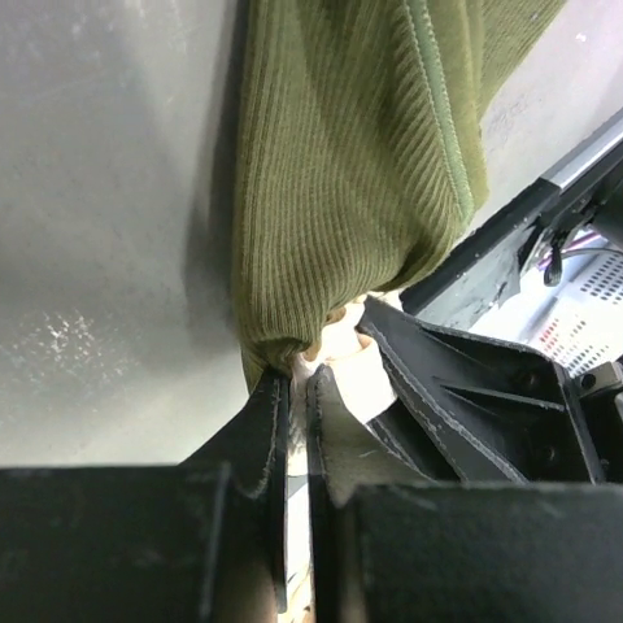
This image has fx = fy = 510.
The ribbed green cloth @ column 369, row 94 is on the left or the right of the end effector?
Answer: Right
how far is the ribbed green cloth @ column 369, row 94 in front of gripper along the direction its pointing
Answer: 2.2 cm
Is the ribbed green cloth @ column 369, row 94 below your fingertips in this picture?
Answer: No
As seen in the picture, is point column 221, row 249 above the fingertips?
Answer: Yes
